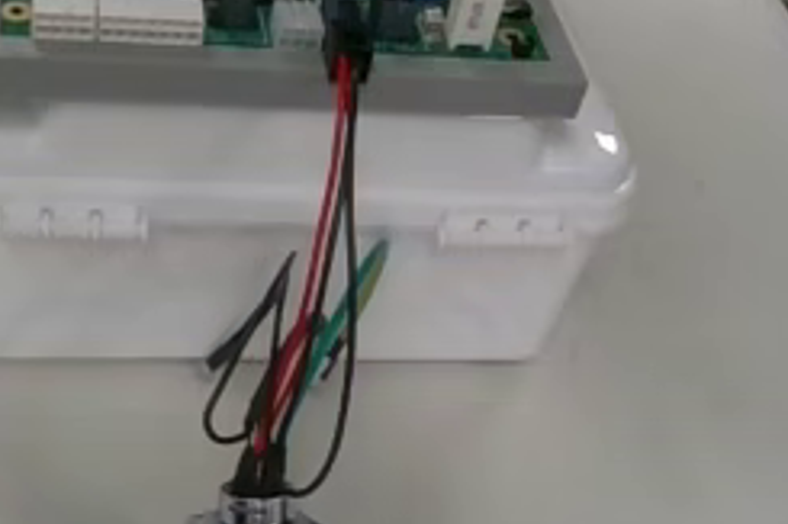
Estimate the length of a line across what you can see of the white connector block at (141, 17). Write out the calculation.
Actual size ≈ 3.1 cm
Edges: (97, 15), (203, 20)
Size in pixels = √((203 − 97)² + (20 − 15)²) = 106 px
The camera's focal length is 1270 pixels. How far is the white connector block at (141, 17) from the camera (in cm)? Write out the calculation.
Depth = focal length × actual size / size in pixels = 1270 × 3.1 / 106 = 37.1 cm
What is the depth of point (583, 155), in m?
0.43
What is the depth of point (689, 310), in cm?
54.4
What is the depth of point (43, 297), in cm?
42.9
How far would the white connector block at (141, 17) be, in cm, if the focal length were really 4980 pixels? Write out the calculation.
Depth = focal length × actual size / size in pixels = 4980 × 3.1 / 106 = 145.6 cm
